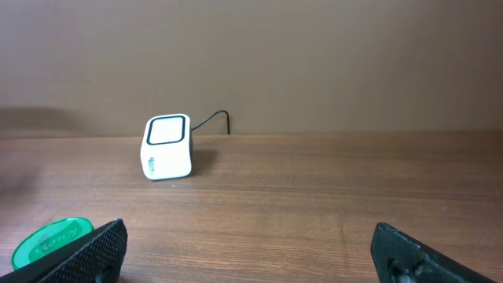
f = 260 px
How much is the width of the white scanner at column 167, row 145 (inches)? About 3.6 inches
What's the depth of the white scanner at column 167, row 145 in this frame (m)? About 0.467 metres
